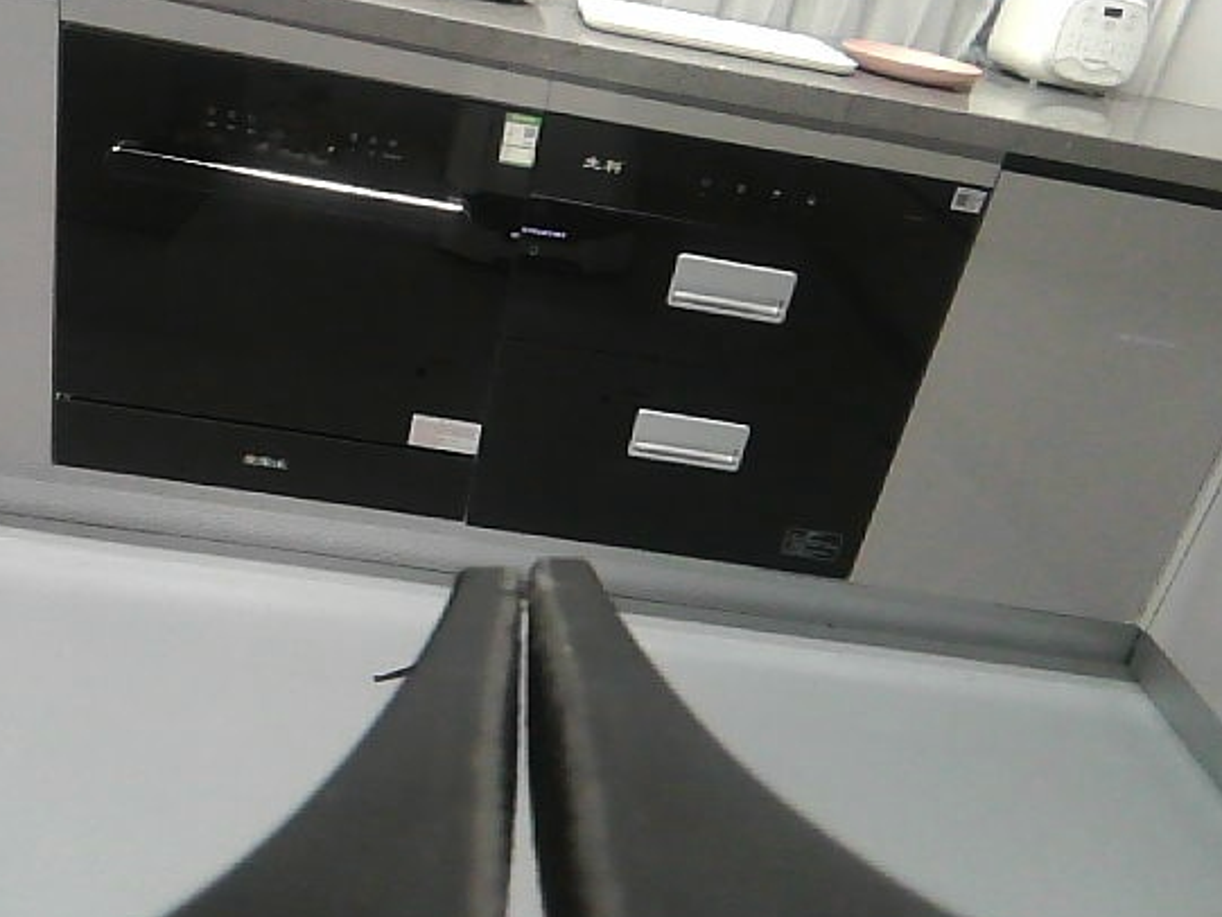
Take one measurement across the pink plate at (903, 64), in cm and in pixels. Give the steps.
Physical span ≈ 18.1 cm
Endpoints: (846, 52), (976, 79)
Apparent span = √((976 - 846)² + (79 - 52)²) = 133 px
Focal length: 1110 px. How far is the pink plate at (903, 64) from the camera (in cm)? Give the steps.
Depth = focal length × physical span / apparent span = 1110 × 18.1 / 133 = 151.1 cm
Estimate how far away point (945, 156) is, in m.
1.433
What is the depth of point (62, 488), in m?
1.615
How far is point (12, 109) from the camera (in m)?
1.370
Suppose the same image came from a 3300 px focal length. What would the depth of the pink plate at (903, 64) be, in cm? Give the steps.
Depth = focal length × physical span / apparent span = 3300 × 18.1 / 133 = 449.1 cm
